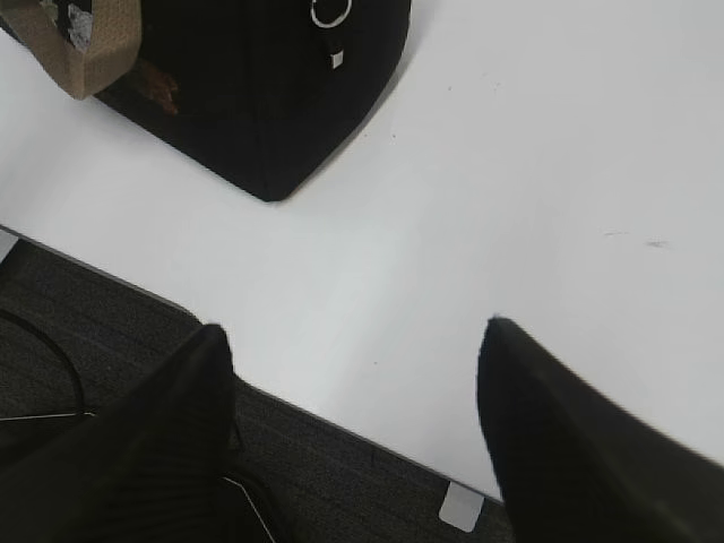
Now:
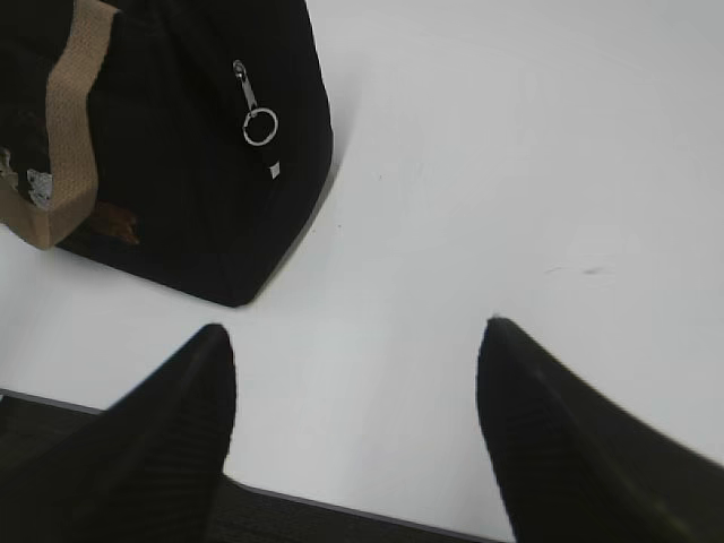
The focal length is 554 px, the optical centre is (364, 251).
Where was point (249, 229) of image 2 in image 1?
[297, 121]
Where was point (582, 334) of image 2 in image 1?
[626, 307]
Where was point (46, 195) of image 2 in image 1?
[86, 37]
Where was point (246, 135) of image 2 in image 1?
[313, 12]
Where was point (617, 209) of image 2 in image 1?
[702, 178]
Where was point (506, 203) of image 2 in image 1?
[581, 145]
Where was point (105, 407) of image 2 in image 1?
[122, 276]
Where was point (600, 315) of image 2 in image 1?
[651, 290]
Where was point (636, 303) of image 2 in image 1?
[694, 286]
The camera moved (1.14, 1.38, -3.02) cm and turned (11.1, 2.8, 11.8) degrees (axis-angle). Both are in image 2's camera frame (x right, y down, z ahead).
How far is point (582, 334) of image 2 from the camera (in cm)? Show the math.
Match in image 1: (626, 307)
Lens distortion: small
With the camera's turn undone = (626, 307) rotated by (-11.1, -2.8, -11.8) degrees = (618, 362)
Shift in x = 618 − 582 = 36 px
Pixels from centre = 618 − 364 = 254 px
Depth = (focal length × move right − pixels from centre × move ahead) ÷ shift = (554 × 1.14 − 254 × (-3.02)) ÷ 36 = (631.56 − (-767.08)) ÷ 36 = 1398.64 ÷ 36 = 38.9 cm
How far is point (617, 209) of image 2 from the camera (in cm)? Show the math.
Match in image 1: (702, 178)
Lens distortion: small
With the camera's turn undone = (702, 178) rotated by (-11.1, -2.8, -11.8) degrees = (650, 224)
Shift in x = 650 − 617 = 33 px
Pixels from centre = 650 − 364 = 286 px
Depth = (focal length × move right − pixels from centre × move ahead) ÷ shift = (554 × 1.14 − 286 × (-3.02)) ÷ 33 = (631.56 − (-863.72)) ÷ 33 = 1495.28 ÷ 33 = 45.3 cm
